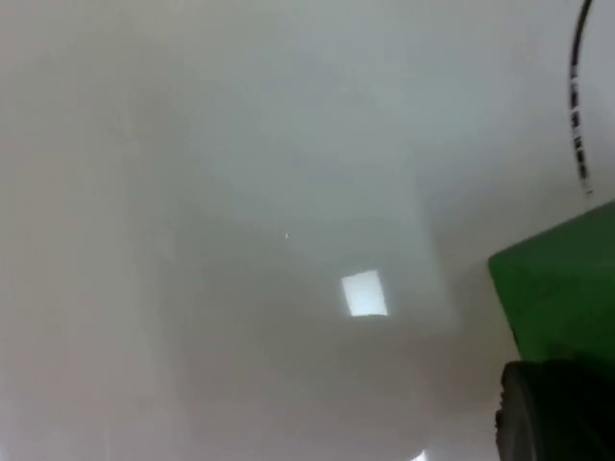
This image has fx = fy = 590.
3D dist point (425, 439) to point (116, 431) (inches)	2.7
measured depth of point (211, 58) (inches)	5.1
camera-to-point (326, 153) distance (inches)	5.3
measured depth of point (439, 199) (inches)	5.5
